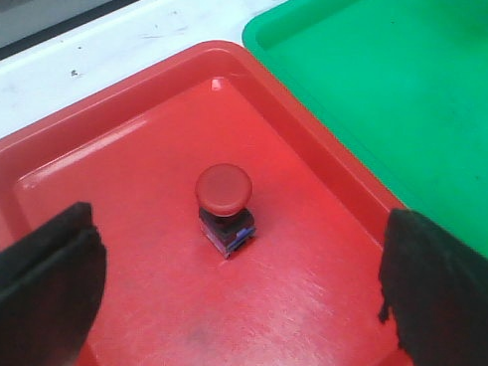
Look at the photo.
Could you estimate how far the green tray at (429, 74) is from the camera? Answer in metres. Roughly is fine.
about 0.48 metres
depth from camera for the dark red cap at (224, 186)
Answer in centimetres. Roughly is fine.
about 32 centimetres
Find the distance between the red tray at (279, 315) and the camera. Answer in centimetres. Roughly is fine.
about 35 centimetres
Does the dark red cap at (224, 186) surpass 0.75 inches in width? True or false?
true
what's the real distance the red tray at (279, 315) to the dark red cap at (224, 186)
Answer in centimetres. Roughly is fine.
about 11 centimetres
